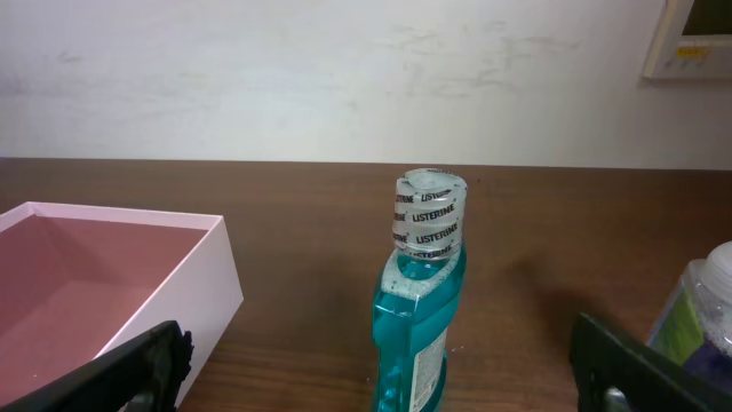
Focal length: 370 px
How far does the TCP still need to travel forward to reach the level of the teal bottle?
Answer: about 7.1 centimeters
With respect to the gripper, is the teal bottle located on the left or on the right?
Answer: right
